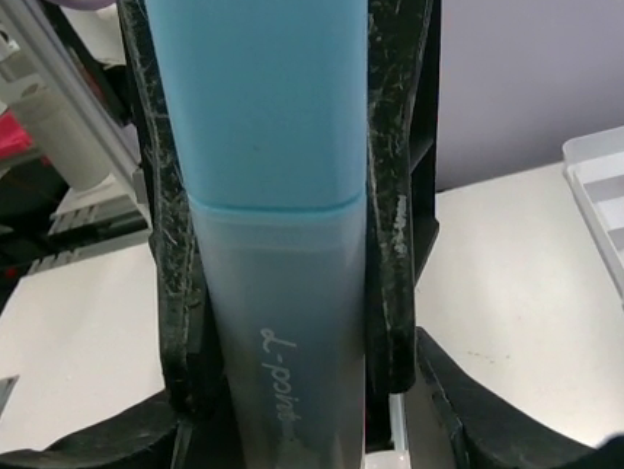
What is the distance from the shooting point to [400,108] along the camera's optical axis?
9.6 cm

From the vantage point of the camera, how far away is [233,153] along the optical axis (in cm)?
6.9

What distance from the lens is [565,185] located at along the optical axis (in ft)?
2.183

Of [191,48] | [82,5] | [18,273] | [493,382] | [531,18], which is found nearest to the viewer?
[191,48]

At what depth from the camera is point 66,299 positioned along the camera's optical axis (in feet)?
2.788

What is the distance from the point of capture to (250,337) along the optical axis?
84mm

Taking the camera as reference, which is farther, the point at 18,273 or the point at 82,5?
the point at 18,273

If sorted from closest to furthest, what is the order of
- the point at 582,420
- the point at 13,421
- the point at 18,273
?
the point at 582,420
the point at 13,421
the point at 18,273

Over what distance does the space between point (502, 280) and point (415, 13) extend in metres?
0.529

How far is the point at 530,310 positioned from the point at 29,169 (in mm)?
1534

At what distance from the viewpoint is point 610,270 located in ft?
1.794

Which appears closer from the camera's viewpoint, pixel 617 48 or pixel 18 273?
pixel 617 48

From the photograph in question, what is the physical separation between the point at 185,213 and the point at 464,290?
1.811ft

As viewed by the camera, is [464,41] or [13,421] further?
[13,421]

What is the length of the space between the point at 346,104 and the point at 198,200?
22mm

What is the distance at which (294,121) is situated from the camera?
6.6 centimetres

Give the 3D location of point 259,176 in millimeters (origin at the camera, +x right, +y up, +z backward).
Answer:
(-6, 7, -70)

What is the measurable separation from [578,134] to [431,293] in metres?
0.310

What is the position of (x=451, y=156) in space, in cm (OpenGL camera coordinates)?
(18.6, 10.3, -75.3)

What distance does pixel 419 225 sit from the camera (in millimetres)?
152

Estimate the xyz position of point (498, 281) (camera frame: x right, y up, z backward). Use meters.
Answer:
(0.199, -0.051, -0.595)

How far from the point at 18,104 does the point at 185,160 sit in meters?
1.042

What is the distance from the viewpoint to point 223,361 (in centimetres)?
9.0
